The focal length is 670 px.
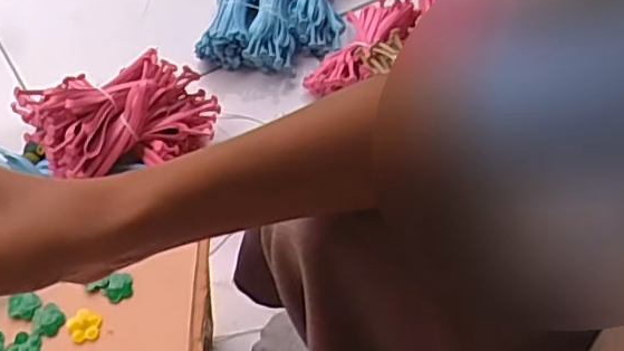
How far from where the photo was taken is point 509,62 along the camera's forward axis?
29.8cm

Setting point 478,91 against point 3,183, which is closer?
point 3,183

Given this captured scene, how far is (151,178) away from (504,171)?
0.170 m

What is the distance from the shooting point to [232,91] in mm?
956

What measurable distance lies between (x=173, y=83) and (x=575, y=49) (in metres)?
0.580

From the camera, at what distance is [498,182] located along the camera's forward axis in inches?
13.26

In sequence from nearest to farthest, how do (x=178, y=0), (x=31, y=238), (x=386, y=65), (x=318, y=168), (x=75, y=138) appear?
(x=31, y=238) → (x=318, y=168) → (x=75, y=138) → (x=386, y=65) → (x=178, y=0)

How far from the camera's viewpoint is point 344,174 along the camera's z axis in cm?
31.2

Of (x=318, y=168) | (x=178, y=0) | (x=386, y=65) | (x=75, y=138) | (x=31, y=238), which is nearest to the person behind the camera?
(x=31, y=238)

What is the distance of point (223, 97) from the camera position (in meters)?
0.967

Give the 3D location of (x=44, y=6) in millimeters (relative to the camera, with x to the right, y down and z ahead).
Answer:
(-437, -275, 1021)

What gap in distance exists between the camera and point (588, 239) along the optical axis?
1.146 feet

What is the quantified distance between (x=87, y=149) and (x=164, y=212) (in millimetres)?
534

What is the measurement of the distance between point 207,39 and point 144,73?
0.135m

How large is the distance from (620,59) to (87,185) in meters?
0.225

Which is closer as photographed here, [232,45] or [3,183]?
[3,183]

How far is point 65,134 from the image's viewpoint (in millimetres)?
748

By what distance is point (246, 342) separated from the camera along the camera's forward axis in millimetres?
717

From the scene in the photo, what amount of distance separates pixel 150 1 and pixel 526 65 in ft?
2.915

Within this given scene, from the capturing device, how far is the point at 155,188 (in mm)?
258

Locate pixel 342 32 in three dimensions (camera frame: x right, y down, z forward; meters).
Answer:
(0.043, -0.209, 0.978)

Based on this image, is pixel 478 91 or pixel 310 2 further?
pixel 310 2

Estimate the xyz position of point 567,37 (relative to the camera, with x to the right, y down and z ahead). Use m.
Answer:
(0.104, -0.058, 0.289)
